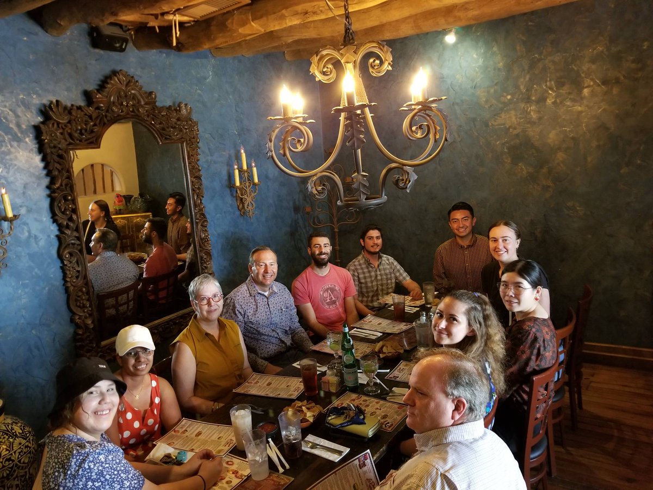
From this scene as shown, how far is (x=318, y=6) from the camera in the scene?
3145 mm

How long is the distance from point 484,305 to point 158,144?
2778 mm

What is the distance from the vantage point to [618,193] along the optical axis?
13.8 feet

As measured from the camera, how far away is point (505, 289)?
2572 millimetres

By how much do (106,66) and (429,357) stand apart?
313 cm

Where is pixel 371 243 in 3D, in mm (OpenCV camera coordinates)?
(419, -18, 4395)

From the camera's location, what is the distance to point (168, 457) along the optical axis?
199 cm

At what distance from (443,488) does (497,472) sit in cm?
21

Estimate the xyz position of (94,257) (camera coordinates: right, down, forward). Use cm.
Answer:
(-165, 9, 334)

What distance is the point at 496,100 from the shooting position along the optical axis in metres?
4.59

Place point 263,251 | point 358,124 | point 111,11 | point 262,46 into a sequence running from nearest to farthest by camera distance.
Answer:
point 358,124 < point 111,11 < point 263,251 < point 262,46

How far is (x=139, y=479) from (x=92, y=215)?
2.16 metres

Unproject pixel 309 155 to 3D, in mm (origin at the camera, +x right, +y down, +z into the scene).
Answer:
(-202, -1048, 5543)

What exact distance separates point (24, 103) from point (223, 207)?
1.85m

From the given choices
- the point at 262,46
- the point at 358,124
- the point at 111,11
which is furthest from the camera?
the point at 262,46

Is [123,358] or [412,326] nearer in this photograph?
[123,358]

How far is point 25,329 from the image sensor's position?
3004mm

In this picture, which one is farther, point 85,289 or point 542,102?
point 542,102

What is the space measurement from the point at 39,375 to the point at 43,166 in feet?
4.47

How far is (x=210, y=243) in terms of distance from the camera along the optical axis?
4.31 meters

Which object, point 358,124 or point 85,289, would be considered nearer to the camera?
point 358,124

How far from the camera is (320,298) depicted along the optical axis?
394cm

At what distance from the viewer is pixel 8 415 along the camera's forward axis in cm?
273
